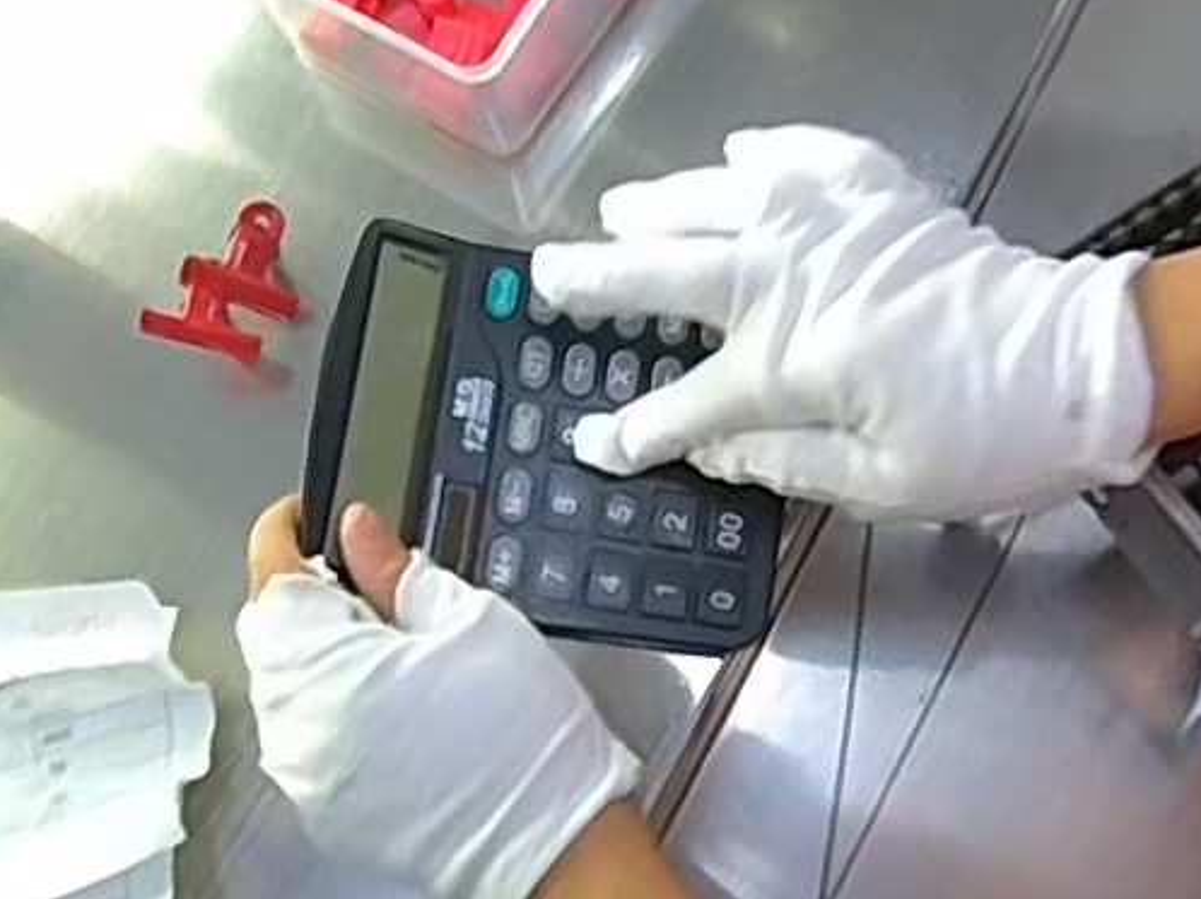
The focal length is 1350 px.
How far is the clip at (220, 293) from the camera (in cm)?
44.9
